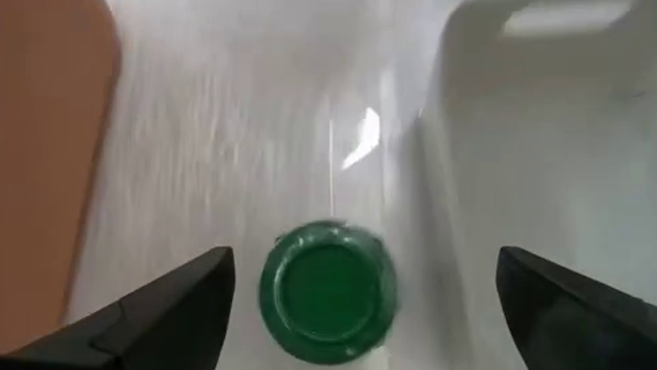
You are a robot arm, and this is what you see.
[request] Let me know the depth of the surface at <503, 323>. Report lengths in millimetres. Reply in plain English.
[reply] That's 230 millimetres.
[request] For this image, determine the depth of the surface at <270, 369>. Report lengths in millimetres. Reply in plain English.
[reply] Looks like 228 millimetres.
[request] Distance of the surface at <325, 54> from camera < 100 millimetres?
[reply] no
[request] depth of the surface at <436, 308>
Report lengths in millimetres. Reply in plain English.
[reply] Approximately 234 millimetres.
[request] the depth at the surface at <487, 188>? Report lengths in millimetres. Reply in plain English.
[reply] Estimated at 247 millimetres.
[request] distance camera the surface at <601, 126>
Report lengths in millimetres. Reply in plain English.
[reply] Looks like 255 millimetres.
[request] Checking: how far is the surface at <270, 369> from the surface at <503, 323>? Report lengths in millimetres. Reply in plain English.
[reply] Just about 126 millimetres.
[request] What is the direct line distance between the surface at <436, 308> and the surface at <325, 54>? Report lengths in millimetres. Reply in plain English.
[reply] Straight line: 161 millimetres.
